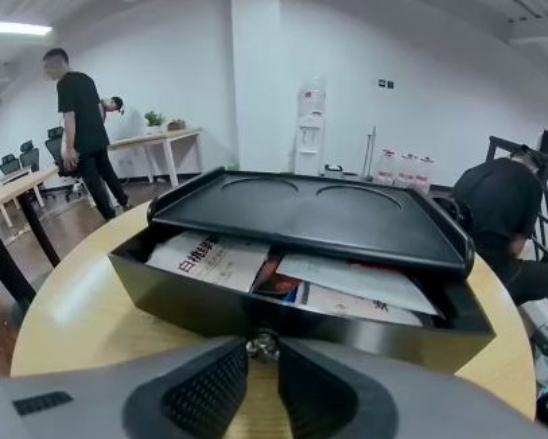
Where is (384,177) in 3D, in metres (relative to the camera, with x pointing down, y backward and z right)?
(-0.594, -2.617, 1.505)

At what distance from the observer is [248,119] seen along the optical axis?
2.380 metres

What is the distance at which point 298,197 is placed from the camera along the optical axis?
7.52 inches

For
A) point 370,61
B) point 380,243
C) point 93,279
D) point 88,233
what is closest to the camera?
point 380,243

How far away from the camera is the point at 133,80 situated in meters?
2.230

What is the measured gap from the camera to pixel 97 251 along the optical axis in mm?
223

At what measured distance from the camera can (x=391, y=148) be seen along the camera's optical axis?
8.410 feet

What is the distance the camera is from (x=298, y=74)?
7.376ft

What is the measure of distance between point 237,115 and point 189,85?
82.6cm

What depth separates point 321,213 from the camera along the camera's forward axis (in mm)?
161

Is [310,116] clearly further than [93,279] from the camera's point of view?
Yes

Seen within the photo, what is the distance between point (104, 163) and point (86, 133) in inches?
13.39

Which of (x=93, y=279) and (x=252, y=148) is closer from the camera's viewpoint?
(x=93, y=279)

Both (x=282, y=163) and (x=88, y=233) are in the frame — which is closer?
(x=88, y=233)

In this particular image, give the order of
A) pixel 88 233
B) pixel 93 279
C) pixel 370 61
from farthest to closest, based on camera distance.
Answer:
pixel 370 61
pixel 88 233
pixel 93 279

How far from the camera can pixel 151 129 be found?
228.2 centimetres

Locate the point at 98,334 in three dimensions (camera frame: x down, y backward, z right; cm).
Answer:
(9.5, -12.0, -14.8)

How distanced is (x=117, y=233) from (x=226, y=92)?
8.934ft

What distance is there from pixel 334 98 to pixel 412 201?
8.858ft

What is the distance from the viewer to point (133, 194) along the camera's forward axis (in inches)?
96.90

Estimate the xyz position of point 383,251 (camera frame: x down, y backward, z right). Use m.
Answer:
(0.021, -0.130, 0.075)

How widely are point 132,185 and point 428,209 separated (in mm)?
3624

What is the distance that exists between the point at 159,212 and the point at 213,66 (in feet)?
9.581
